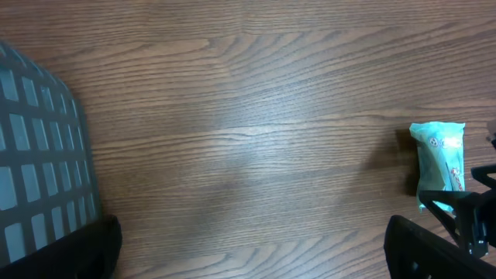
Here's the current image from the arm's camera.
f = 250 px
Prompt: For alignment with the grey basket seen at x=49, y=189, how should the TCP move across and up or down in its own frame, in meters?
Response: 0.158 meters left, then 0.050 meters down

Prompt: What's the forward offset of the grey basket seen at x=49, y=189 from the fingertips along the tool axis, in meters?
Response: About 0.090 meters

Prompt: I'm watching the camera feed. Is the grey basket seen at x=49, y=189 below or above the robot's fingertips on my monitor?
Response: Above

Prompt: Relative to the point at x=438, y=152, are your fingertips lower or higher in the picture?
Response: Lower

